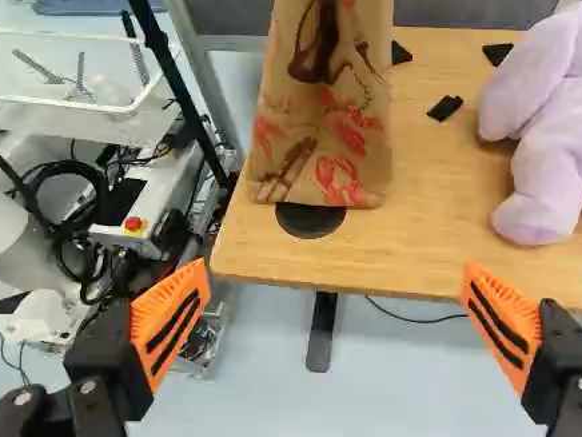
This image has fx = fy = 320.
So how far is the point at (410, 173) from the brown paper bag located at (327, 72)? Tell me briefly. Answer: 19.4 centimetres
Straight-line distance, the point at (60, 267) to the point at (539, 402)? Answer in a sentence. Answer: It's about 75.6 centimetres.
What's the depth to the wooden table located at (441, 230)? Tell me briefly. Answer: Looks like 38.0 centimetres.
